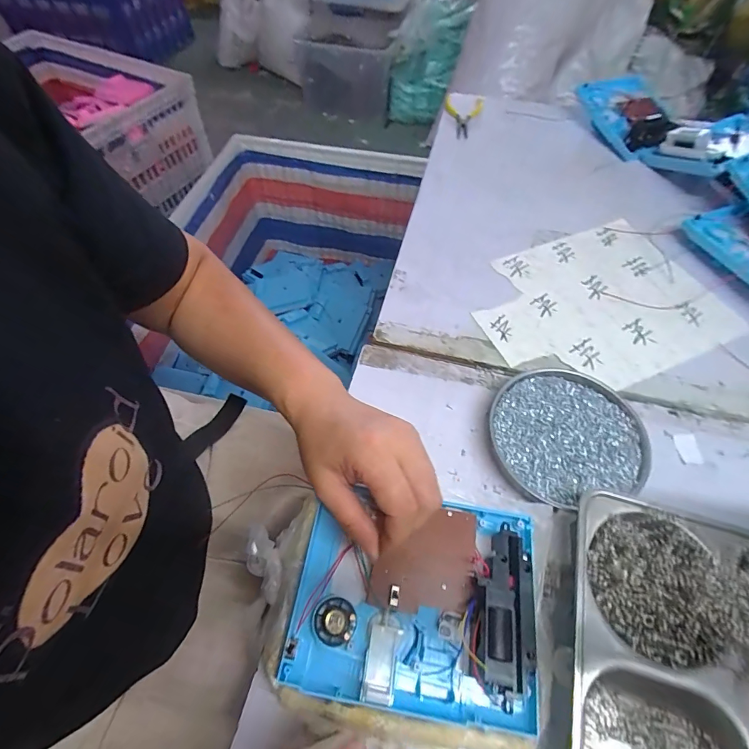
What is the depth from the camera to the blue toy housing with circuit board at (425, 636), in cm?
27.9
